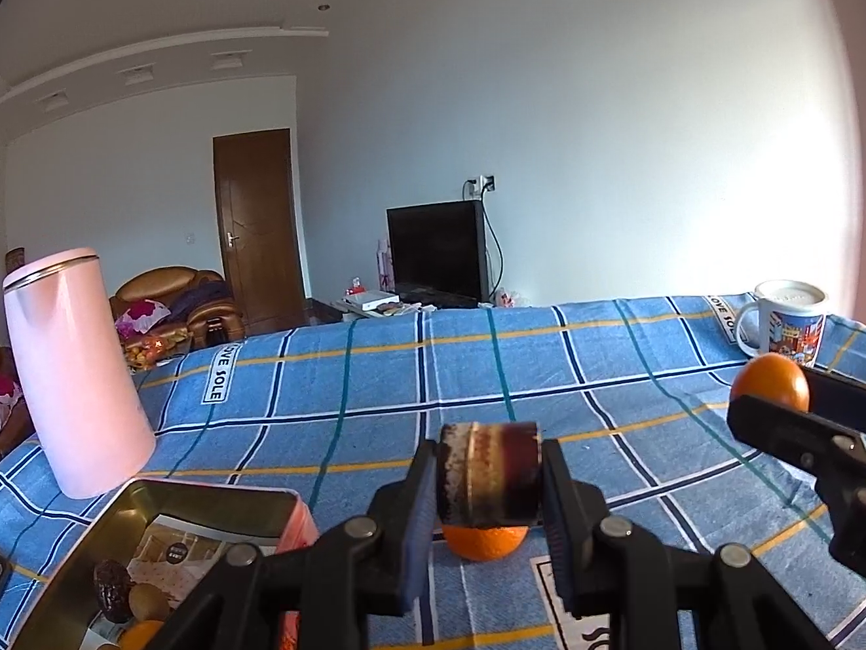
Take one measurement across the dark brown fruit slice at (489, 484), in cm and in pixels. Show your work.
Physical span ~ 3.1 cm
Edge pixels: (489, 423), (489, 529)
Span in the image = 529 - 423 = 106 px
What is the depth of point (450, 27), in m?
1.533
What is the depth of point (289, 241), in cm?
388.2
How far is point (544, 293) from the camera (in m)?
1.630
